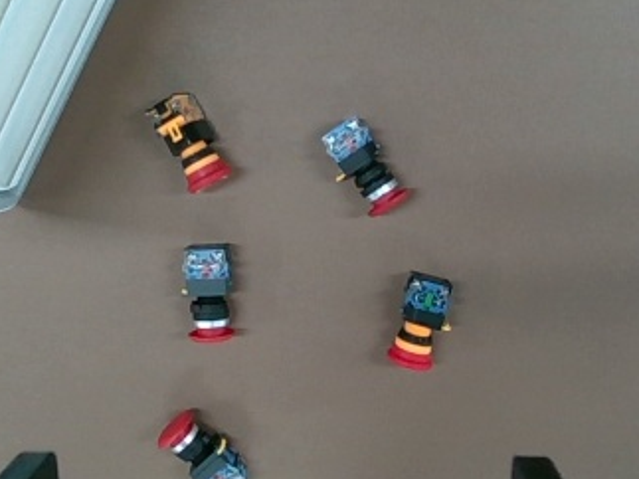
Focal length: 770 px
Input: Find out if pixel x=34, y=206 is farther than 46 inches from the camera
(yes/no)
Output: no
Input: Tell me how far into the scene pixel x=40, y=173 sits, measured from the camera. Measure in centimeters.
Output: approx. 63.6 centimeters
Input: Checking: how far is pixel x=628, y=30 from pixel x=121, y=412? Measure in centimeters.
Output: approx. 53.0 centimeters
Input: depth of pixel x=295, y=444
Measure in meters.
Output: approx. 0.673 meters
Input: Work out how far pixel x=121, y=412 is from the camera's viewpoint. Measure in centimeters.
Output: approx. 67.2 centimeters
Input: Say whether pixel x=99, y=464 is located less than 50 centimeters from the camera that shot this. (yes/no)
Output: no
